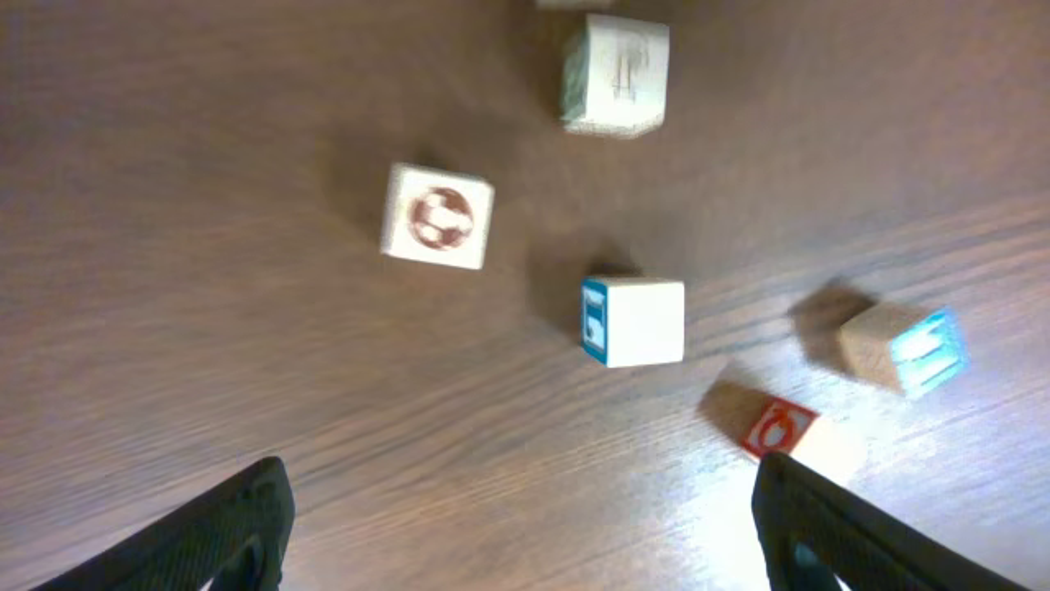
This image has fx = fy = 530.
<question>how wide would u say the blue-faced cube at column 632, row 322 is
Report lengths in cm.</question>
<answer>4.0 cm.</answer>
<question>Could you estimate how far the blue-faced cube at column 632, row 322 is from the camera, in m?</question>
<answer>0.199 m.</answer>
